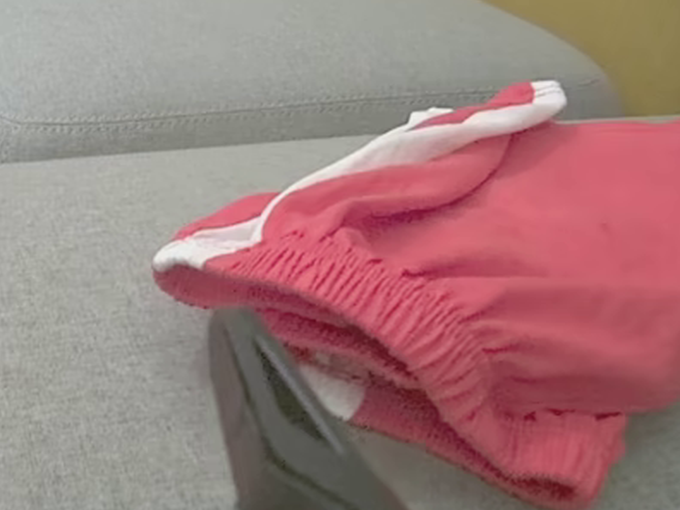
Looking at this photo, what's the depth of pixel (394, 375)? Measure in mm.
~236 mm
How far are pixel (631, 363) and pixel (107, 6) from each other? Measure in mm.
~579 mm
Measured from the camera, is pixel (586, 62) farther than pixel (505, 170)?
Yes
